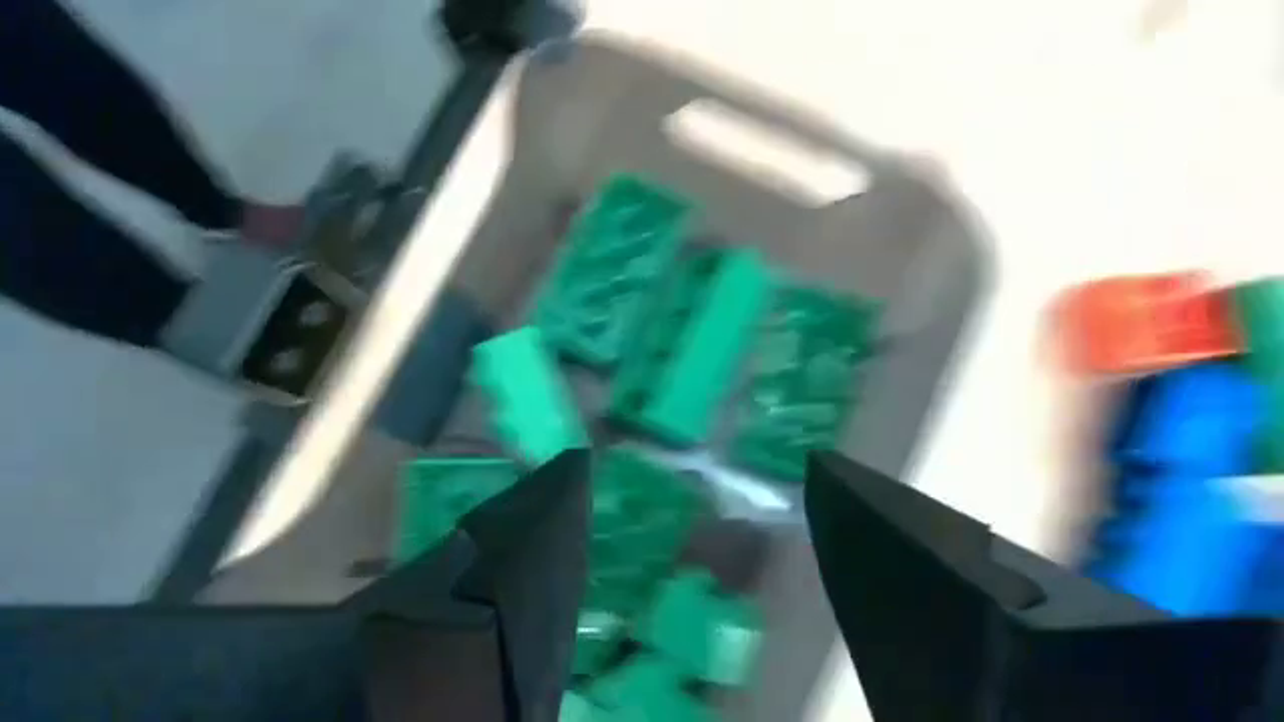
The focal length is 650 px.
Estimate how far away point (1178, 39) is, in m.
0.26
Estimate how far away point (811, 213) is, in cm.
20.6
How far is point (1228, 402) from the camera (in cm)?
20.6
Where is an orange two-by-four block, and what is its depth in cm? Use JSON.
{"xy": [1138, 321], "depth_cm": 22.2}
